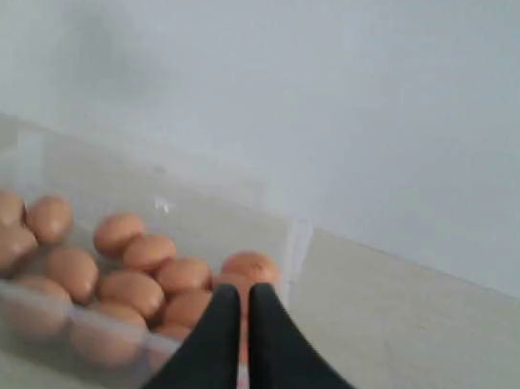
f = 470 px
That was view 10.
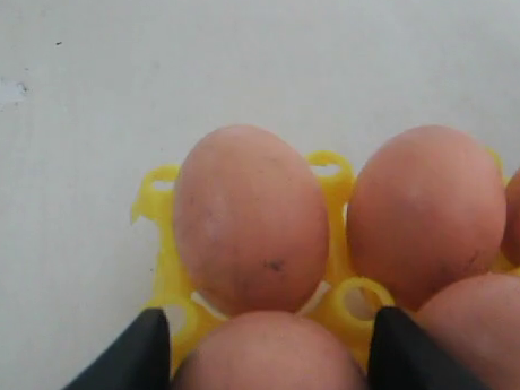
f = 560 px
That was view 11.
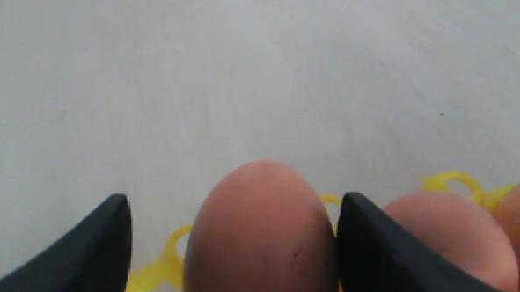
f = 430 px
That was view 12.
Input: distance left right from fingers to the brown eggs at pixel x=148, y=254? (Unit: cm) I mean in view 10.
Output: left 9.2 centimetres
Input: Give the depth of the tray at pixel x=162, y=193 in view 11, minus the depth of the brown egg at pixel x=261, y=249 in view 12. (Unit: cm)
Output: 7.2 centimetres
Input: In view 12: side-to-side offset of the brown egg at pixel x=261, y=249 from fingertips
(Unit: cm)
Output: right 0.6 centimetres
